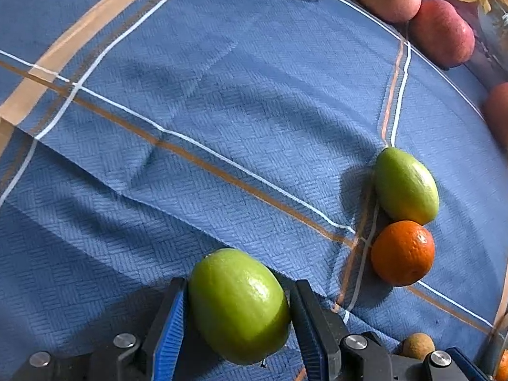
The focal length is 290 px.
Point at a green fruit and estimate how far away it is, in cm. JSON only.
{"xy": [240, 310], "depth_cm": 9.8}
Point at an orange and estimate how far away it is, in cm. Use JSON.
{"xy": [402, 256], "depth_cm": 13.7}
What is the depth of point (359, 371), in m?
0.06
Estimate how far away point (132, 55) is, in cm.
15.6
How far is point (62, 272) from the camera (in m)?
0.12
